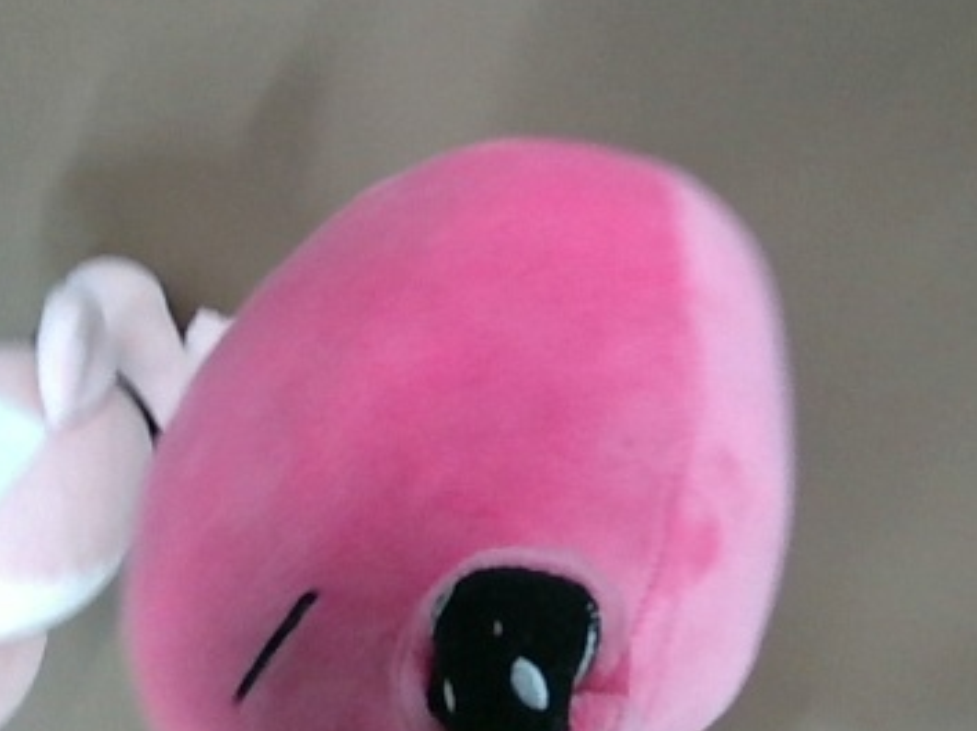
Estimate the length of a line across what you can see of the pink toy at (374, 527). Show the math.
Actual span ≈ 11.5 cm
Opposite edges: (147, 492), (774, 589)
Apparent span = √((774 - 147)² + (589 - 492)²) = 634 px
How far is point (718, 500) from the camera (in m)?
0.17
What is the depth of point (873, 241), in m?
0.50
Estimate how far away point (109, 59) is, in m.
0.44
